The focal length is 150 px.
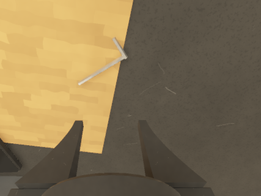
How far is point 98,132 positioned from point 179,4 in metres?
0.153

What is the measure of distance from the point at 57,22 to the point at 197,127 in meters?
0.184

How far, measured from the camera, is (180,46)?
0.128 m

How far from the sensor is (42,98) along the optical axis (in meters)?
0.145

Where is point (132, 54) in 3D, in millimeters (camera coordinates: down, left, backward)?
(-37, -1, -128)

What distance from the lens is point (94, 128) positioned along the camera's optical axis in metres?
0.178

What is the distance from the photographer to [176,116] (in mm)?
178

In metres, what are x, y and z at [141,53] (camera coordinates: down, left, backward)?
(-0.038, -0.008, -0.128)

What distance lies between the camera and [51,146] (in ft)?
0.636

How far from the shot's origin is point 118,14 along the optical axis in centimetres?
10.7

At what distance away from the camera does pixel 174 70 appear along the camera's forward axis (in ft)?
0.465

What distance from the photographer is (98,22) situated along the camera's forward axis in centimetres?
10.8

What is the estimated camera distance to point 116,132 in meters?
0.186

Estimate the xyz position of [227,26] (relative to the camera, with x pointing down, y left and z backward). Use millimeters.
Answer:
(-55, -73, -122)
